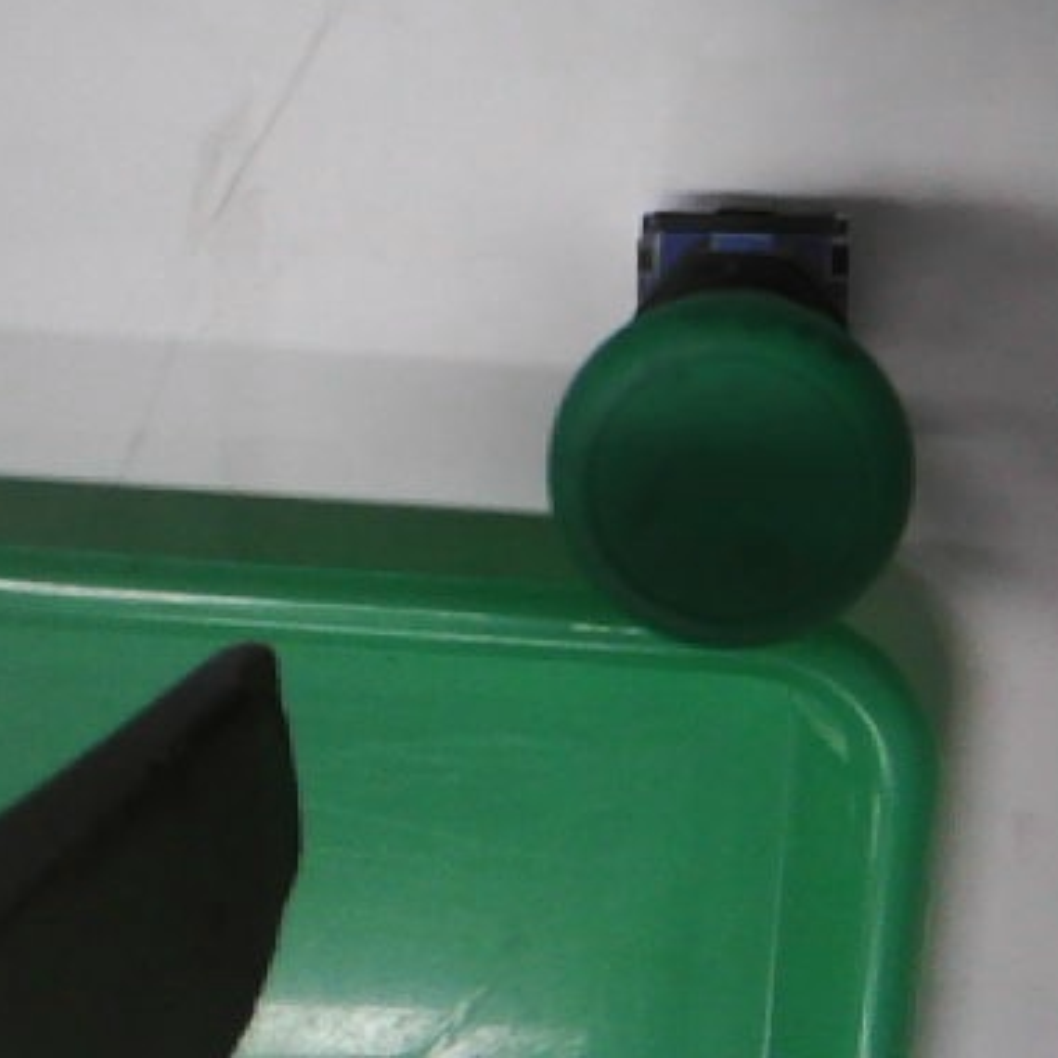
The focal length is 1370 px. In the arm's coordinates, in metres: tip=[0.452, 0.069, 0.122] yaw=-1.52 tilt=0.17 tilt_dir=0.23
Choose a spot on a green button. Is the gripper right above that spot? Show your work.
Green button: at (728, 438)
Going straight down, the gripper lands at: (774, 598)
Gap right in the picture ≈ -0.005 m
Gap up in the picture ≈ 0.018 m
Picture right, in the arm's axes = (cos(yaw), sin(yaw)) = (cos(-1.52), sin(-1.52)) = (0.051, -0.999)
Picture up, in the arm's axes = (-sin(yaw), cos(yaw)) = (0.999, 0.051)
Move = gap right × picture right + gap up × picture up = -0.005 × (0.051, -0.999) + 0.018 × (0.999, 0.051) = (0.018, 0.006) m
New position = tip + move = (0.452, 0.069) + (0.018, 0.006) = (0.470, 0.075) m
Distance to move = √(0.018² + 0.006²) = 0.019 m
Lined up (within 0.02 m)? 0.019 < 0.02, so yes
